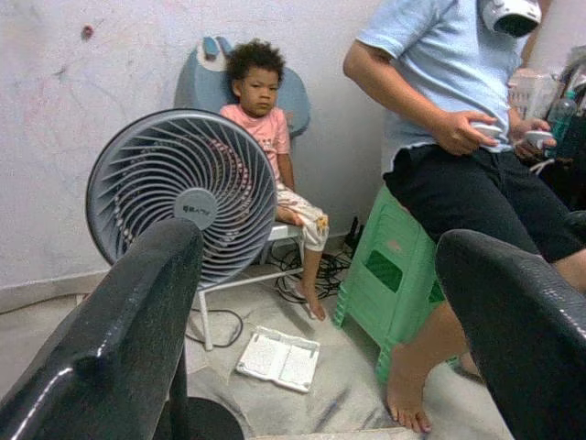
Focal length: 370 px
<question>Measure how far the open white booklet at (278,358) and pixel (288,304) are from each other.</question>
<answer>I'd say 286mm.</answer>
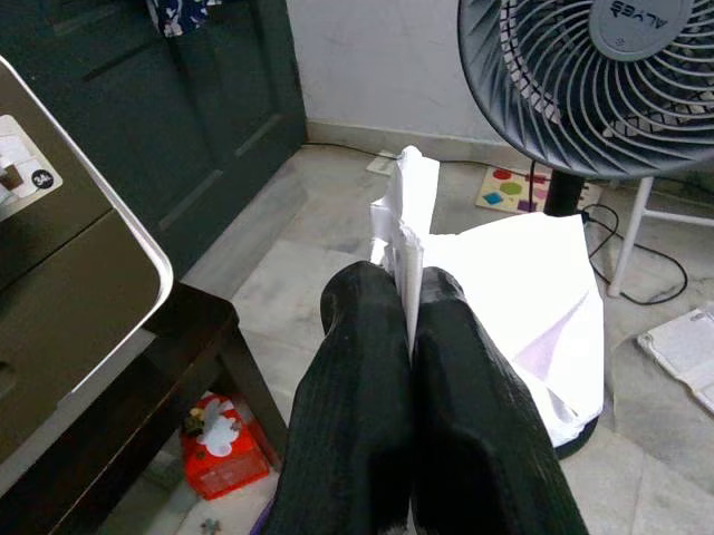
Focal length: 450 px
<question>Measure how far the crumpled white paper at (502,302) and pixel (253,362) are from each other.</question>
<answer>I'd say 496mm.</answer>
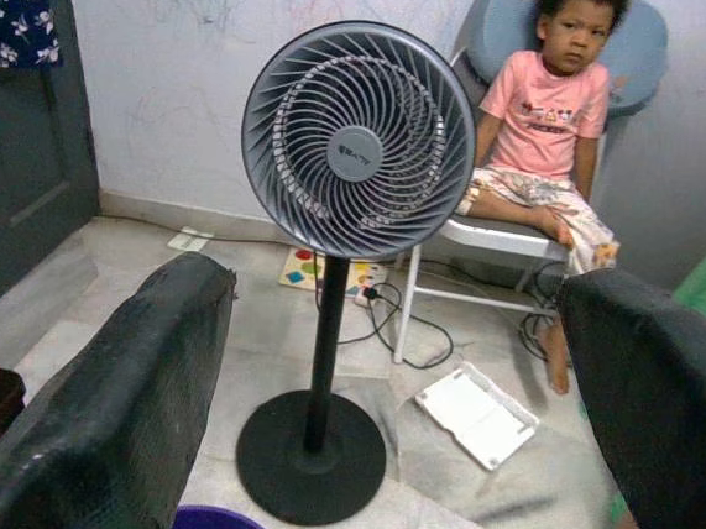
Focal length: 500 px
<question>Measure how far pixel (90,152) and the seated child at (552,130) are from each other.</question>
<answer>I'd say 1230mm.</answer>
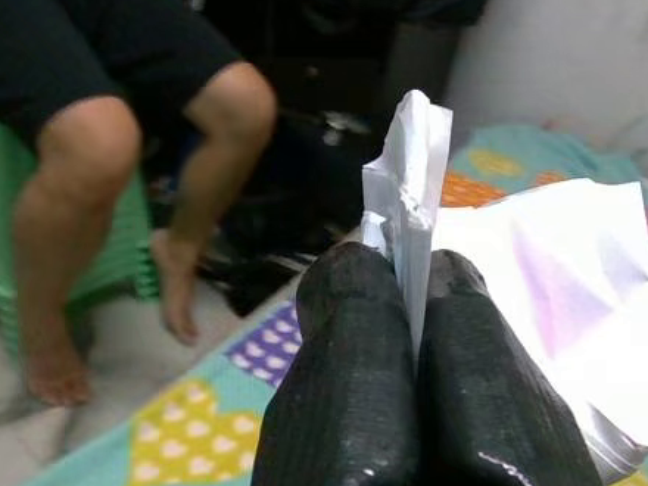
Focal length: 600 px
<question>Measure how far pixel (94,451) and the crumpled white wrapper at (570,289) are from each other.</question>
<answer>I'd say 533mm.</answer>
